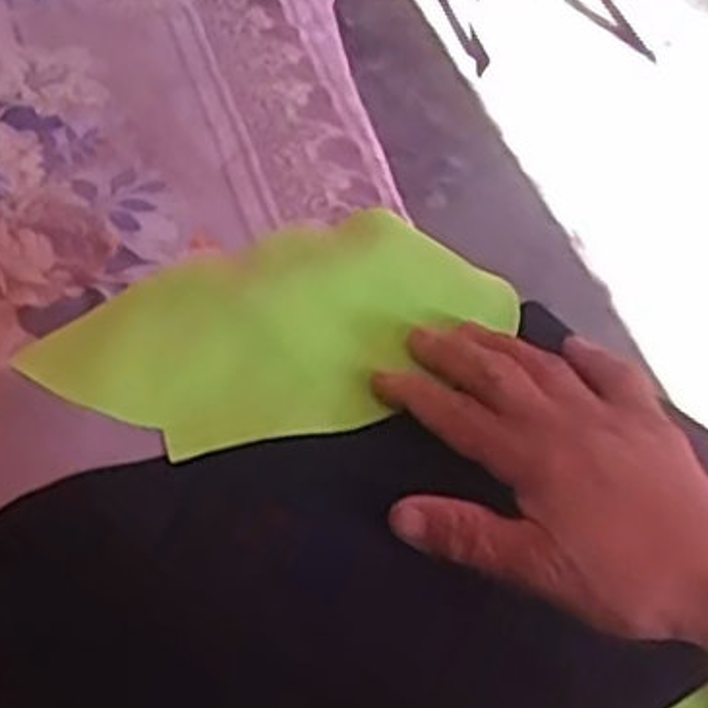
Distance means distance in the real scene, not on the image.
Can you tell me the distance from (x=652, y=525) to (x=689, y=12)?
7.519 ft

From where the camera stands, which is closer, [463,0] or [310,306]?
[310,306]

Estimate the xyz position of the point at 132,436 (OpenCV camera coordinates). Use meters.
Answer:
(-0.083, 0.031, 0.415)

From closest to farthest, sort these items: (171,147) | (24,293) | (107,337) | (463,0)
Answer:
(107,337) → (24,293) → (171,147) → (463,0)

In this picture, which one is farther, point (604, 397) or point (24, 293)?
point (24, 293)

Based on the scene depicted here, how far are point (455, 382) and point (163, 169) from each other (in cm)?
60.2

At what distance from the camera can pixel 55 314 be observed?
84.7 cm

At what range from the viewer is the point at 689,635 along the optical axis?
13.97 inches

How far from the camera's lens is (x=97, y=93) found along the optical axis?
3.453 ft

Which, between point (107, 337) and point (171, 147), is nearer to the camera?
point (107, 337)

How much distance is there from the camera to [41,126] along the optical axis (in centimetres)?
100.6

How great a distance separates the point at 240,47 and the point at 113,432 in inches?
31.54

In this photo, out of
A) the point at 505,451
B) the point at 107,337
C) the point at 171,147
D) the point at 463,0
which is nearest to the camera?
the point at 505,451

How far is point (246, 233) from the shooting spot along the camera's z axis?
0.927 metres

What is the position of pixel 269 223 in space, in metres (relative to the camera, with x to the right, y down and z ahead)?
(-0.071, -0.110, 0.933)

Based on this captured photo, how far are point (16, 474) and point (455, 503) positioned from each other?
17.5cm

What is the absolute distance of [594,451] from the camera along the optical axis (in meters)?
0.384

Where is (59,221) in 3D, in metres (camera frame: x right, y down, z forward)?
(-0.247, -0.111, 0.916)

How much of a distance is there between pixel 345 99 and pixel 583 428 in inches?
29.76

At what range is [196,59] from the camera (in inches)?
43.84

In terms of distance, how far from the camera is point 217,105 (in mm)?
1052

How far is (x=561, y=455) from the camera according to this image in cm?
38.2
